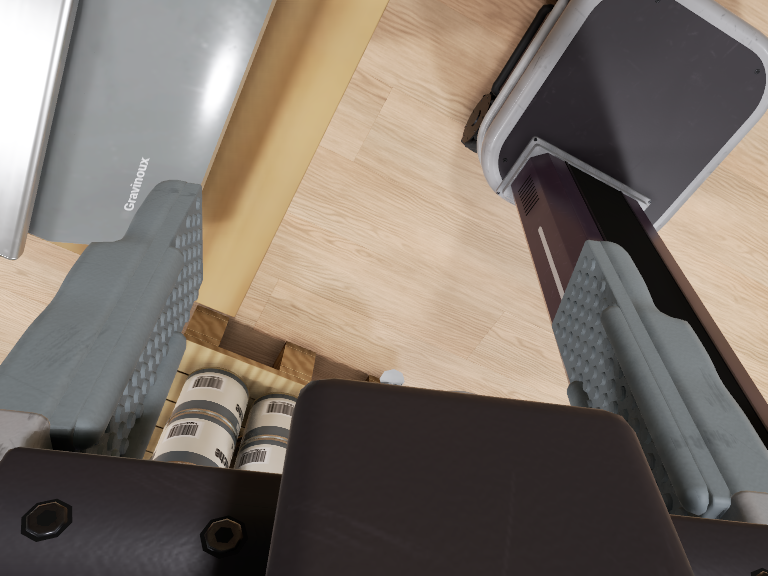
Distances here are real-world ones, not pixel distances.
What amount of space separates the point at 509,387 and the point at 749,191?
0.784 metres

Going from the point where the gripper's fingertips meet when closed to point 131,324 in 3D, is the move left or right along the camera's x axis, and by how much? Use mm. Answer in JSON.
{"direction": "left", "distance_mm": 43}

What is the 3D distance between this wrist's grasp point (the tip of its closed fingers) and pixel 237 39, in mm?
286

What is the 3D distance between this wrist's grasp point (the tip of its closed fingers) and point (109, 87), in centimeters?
29.2

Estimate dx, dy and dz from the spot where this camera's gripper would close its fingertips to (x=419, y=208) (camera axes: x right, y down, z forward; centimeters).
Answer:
(8.2, -18.0, 132.8)

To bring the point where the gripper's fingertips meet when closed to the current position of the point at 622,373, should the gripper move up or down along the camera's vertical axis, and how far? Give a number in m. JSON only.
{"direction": "down", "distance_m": 0.024}

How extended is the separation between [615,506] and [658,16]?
113.2 centimetres

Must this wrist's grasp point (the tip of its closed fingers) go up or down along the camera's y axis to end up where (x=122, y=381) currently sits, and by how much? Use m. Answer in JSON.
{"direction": "down", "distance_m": 0.021}

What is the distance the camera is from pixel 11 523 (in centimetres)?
6.3

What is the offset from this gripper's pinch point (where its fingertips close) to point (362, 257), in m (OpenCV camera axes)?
(-0.055, -0.069, 1.412)

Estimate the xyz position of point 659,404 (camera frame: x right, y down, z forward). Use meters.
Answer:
(0.048, 0.020, 0.109)

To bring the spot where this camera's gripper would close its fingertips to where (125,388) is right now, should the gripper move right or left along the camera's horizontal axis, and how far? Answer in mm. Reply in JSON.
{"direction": "left", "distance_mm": 45}

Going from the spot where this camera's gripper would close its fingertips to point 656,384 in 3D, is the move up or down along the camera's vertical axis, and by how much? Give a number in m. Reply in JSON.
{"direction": "down", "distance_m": 0.024}

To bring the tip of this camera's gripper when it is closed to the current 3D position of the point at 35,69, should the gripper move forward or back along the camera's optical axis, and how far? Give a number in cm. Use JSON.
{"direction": "forward", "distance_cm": 18.4}

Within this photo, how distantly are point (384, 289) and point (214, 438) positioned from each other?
547mm

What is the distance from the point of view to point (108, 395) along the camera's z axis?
0.093 metres

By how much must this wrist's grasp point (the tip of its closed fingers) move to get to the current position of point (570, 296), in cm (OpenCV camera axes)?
(4.5, 0.9, 0.1)

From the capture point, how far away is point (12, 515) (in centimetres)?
6.4

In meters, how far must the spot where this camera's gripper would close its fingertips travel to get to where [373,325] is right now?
1.538

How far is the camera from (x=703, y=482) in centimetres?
9.6
